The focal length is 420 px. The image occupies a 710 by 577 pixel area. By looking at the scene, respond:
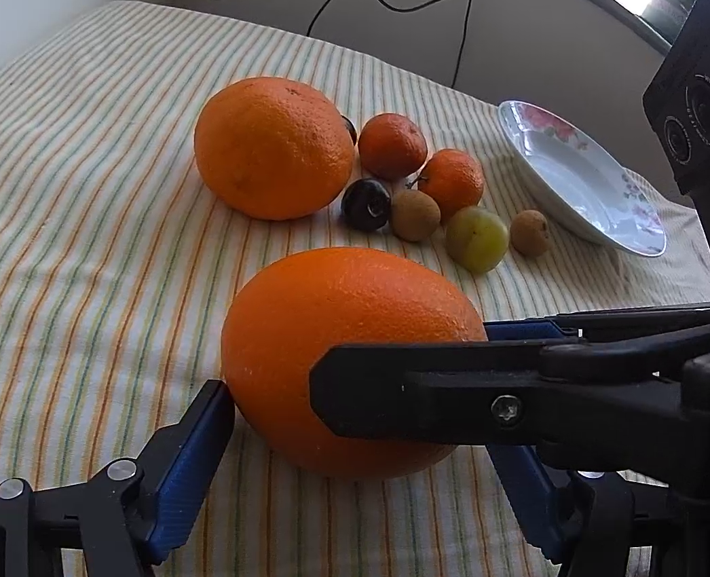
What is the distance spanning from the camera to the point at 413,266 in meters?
0.110

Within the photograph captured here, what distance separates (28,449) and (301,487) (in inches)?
3.62

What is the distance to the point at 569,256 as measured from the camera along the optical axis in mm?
263

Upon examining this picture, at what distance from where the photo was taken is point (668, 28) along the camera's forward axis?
0.456m

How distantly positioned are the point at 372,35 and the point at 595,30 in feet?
1.123

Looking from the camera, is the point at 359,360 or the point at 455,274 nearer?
the point at 359,360

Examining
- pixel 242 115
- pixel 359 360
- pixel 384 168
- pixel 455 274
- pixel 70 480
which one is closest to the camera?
pixel 359 360

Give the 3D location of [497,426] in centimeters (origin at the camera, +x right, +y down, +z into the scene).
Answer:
(2.2, 2.2, 6.1)

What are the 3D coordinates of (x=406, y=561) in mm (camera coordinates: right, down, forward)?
(17, 92, 118)

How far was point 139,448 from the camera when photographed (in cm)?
11.2

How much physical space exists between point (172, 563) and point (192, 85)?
0.859 feet

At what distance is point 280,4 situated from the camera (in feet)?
1.537

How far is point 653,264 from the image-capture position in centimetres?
31.4

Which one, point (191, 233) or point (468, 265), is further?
point (468, 265)

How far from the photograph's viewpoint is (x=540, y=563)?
5.02 inches

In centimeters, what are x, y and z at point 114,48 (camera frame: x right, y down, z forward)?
(-18.2, -17.9, 23.7)

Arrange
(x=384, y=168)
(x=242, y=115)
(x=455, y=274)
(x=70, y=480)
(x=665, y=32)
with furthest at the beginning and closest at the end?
(x=665, y=32)
(x=384, y=168)
(x=455, y=274)
(x=242, y=115)
(x=70, y=480)

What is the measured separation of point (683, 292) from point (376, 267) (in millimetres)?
374

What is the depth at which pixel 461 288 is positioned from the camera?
203 mm

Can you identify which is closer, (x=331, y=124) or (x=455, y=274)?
(x=331, y=124)

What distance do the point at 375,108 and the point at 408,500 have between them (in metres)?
0.259

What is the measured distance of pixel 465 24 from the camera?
485mm

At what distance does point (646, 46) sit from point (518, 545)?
706 mm
